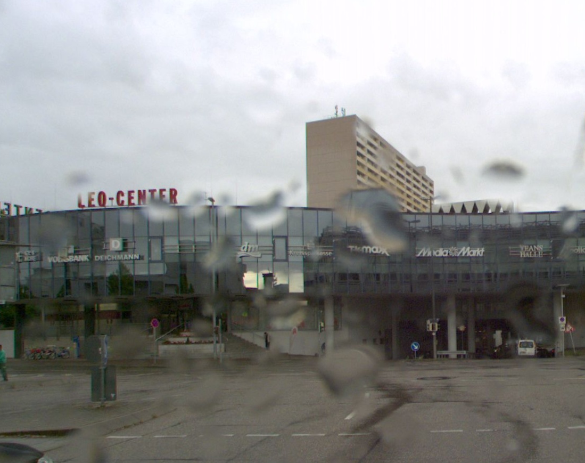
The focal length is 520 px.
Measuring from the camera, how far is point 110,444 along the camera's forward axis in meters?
7.90

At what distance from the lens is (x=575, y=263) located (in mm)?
41007

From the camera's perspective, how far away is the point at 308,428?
27.0 ft

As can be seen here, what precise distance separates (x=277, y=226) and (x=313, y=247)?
3.23 meters

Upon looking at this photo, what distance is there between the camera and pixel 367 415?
936 centimetres

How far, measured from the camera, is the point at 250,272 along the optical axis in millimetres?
43587

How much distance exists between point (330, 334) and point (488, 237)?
16.4 m

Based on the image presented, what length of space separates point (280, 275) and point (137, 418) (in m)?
33.6

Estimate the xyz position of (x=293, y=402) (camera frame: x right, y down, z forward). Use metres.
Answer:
(-0.01, 3.81, 11.79)

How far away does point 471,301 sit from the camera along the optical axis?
52423mm

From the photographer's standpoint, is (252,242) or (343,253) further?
(343,253)

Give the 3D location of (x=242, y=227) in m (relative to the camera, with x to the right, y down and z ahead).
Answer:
(-3.63, -0.22, 44.37)

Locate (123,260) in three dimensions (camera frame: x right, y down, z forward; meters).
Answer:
(-12.87, 2.56, 46.68)

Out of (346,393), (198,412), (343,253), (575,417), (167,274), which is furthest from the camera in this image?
(343,253)

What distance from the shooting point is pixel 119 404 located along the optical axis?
11.9m

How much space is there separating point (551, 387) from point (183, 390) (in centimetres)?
1105

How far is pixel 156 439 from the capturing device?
7.97m

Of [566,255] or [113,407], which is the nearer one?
[113,407]

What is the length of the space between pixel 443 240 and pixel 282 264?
45.6 ft

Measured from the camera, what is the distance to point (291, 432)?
314 inches

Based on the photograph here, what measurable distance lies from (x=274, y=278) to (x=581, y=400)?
3499 centimetres

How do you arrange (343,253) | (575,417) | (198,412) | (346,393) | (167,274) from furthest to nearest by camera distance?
1. (343,253)
2. (167,274)
3. (346,393)
4. (198,412)
5. (575,417)
